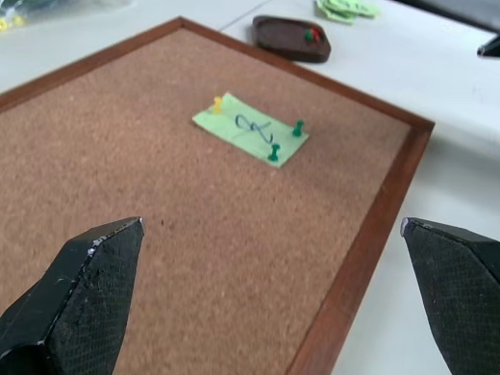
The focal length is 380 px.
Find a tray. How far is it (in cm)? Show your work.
Position in the image: (291, 37)
Opposite edges: (251, 33), (330, 46)
Size in pixels = sqrt((330 - 251)^2 + (46 - 33)^2) = 80 px
Physical size: about 9.2 cm
Distance from the camera = focal length * physical size / size in pixels = 380 * 9.2 / 80 = 43.7 cm
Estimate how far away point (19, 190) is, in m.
0.227
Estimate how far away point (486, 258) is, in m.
0.073
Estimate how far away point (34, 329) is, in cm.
5.8
